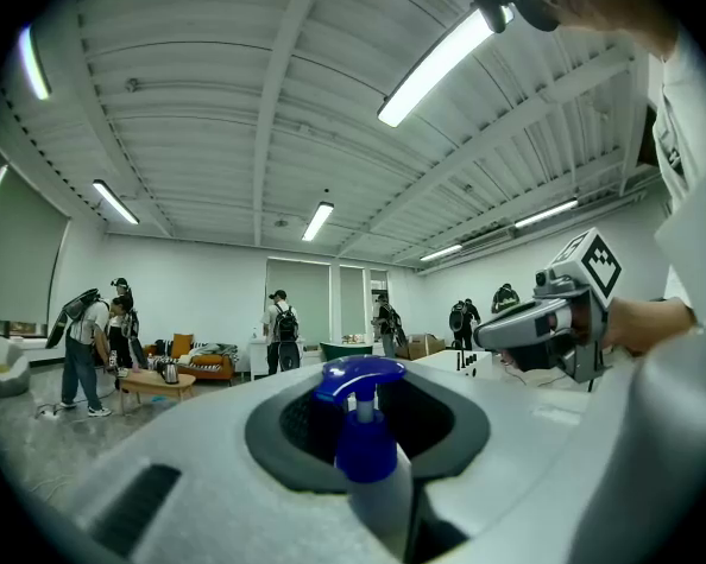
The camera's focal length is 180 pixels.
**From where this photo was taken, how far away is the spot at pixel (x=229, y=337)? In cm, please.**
The camera is 324.5 centimetres from the spot at pixel (x=229, y=337).

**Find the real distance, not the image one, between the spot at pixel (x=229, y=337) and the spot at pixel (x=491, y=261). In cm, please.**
The distance is about 636.7 centimetres.

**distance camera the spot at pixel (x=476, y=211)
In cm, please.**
Roughly 287.4 centimetres from the viewpoint.

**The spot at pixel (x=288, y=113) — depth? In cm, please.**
About 120.7 centimetres.

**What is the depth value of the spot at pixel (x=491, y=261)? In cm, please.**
I'd estimate 392.4 centimetres.

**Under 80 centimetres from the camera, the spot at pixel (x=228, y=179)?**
No

